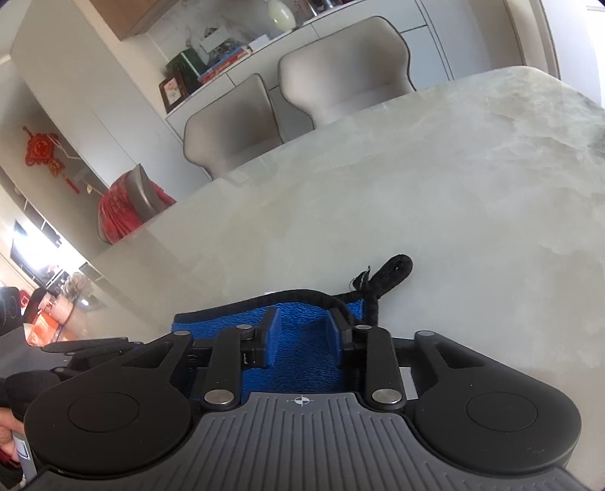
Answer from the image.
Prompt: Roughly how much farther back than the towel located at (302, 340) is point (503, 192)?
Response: About 1.2 inches

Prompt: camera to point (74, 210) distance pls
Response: About 90.9 inches

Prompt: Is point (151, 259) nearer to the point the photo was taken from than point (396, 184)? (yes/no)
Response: No

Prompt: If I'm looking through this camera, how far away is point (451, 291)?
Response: About 6.0 inches

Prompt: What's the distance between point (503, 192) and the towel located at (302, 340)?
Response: About 7.0 inches

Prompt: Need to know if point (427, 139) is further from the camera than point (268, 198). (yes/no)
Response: No

